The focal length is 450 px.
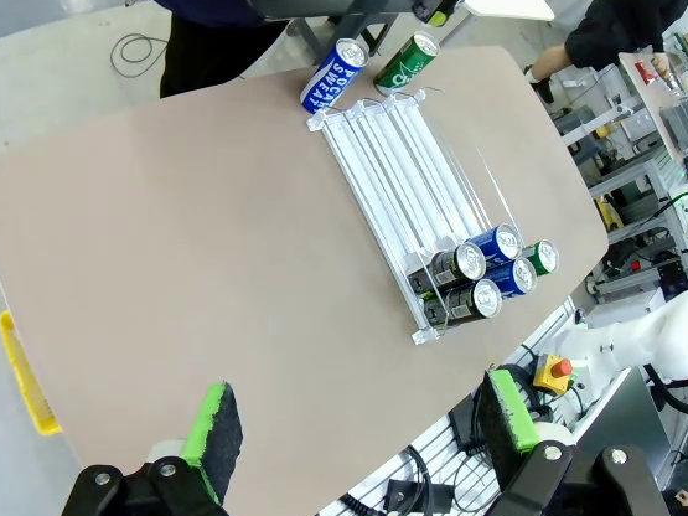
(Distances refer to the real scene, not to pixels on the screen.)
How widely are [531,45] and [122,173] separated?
3.371 meters

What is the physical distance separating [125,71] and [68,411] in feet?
4.806

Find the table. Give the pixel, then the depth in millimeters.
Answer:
[179,269], 527 millimeters

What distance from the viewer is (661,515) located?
0.073 metres

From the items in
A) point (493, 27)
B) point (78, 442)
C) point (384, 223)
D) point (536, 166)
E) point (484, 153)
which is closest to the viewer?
point (78, 442)

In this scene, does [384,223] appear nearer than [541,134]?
Yes

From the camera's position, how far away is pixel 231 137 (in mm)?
606

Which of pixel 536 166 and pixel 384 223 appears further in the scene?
pixel 536 166

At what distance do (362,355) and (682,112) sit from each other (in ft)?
7.297

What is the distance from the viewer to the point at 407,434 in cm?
61.4

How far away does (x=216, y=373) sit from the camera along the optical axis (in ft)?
1.689

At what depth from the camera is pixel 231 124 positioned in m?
0.612

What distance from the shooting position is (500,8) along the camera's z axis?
1.138m

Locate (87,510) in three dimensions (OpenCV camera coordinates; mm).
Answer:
(-61, 61, 83)

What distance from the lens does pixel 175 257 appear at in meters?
0.529

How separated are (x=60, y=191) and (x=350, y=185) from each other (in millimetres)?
414

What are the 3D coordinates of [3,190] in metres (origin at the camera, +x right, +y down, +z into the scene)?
(-0.421, -0.085, 0.440)

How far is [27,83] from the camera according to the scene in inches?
49.97
